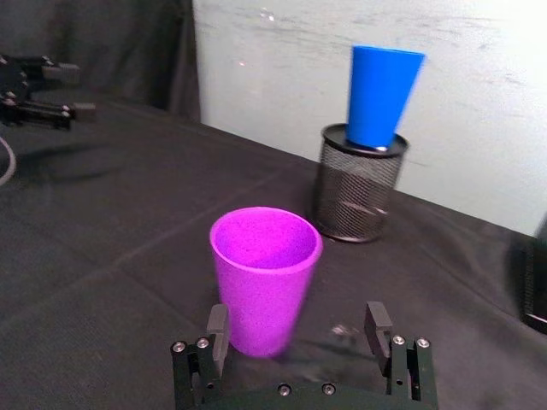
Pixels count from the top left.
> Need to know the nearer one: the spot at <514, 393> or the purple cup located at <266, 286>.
The purple cup located at <266, 286>
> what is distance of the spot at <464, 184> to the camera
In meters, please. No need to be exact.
0.65 m
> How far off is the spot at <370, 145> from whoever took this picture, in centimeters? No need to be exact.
31 cm
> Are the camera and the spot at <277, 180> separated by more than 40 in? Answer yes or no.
No
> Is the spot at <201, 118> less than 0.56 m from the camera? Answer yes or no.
No
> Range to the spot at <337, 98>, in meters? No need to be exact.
0.74 m
